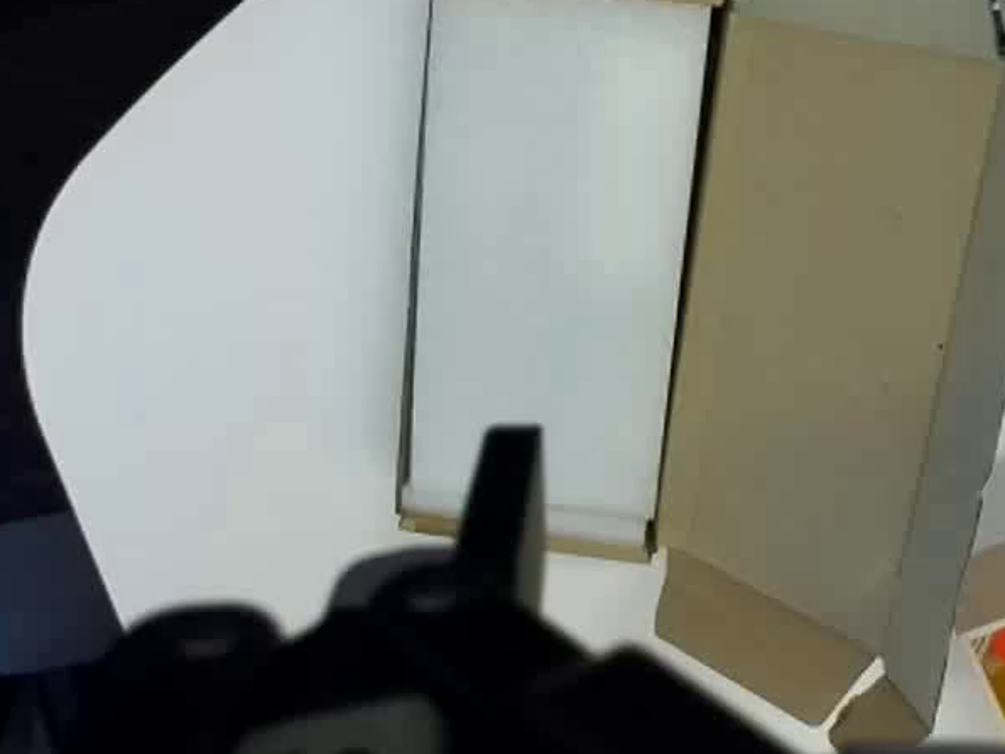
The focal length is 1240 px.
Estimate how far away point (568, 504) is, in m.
0.580
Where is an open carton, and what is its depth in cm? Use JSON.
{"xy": [826, 296], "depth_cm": 48.7}
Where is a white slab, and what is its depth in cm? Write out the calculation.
Location: (564, 242)
Opposite edges: (410, 239), (682, 275)
Apparent size = √((682 − 410)² + (275 − 239)²) = 274 px
True size ≈ 12.0 cm
Depth = focal length × true size / apparent size = 1240 × 12.0 / 274 = 54.3 cm
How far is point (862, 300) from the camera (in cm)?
47.4
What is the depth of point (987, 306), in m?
0.441
